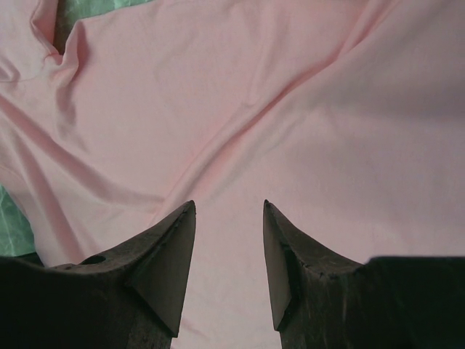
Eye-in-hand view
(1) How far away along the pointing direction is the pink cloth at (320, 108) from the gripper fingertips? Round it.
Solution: 9 cm.
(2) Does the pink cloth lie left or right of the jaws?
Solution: Right.
